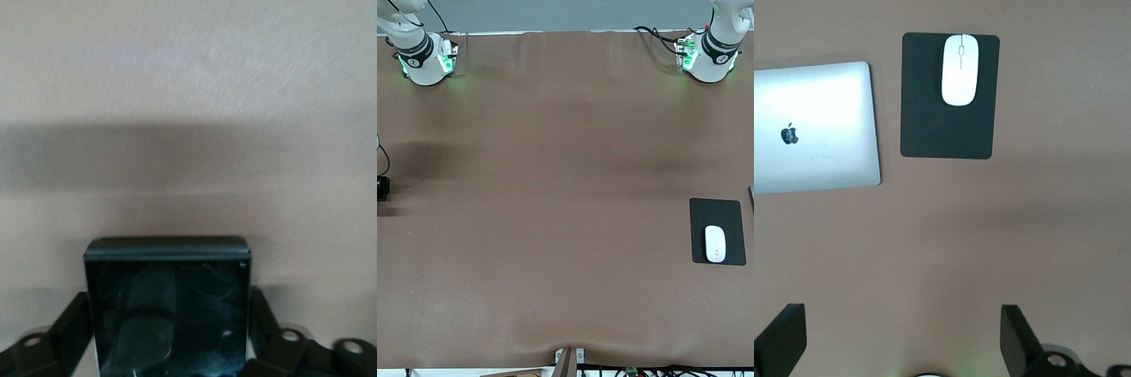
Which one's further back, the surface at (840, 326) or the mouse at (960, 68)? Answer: surface at (840, 326)
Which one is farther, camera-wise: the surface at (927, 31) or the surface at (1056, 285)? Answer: surface at (1056, 285)
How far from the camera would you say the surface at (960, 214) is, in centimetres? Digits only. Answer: 62.7
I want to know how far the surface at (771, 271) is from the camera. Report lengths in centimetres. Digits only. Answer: 62.7
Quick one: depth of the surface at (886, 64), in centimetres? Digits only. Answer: 56.8
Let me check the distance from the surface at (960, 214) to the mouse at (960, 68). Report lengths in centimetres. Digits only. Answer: 25.6
